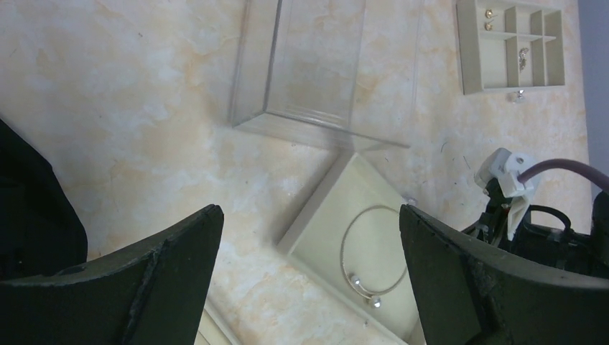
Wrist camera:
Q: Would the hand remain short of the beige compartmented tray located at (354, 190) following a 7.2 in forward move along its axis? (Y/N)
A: N
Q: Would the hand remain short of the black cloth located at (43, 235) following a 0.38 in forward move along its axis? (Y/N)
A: Y
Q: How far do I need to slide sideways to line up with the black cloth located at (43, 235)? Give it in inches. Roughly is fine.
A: Left 7 in
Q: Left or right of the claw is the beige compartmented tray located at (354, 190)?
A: Right
